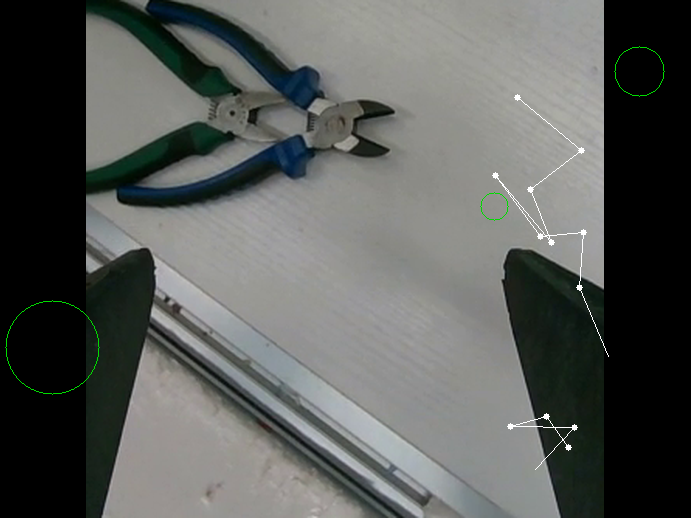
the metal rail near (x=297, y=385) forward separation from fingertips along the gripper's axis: 0.04 meters
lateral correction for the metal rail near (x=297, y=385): Left
